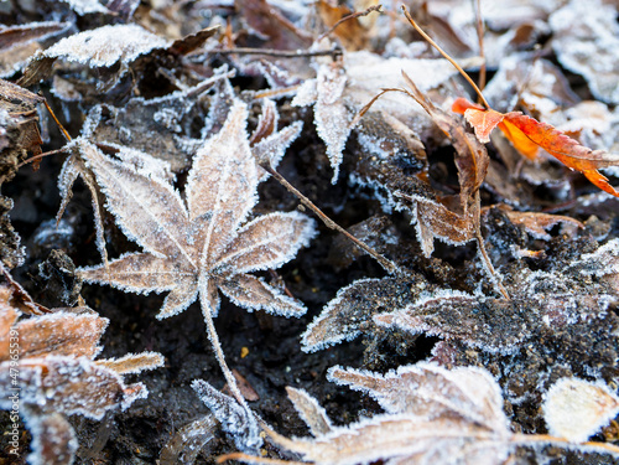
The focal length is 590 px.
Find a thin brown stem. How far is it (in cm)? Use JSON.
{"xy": [331, 222], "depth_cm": 11.9}
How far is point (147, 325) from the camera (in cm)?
12.6
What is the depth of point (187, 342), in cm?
12.6
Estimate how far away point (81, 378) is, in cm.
9.6
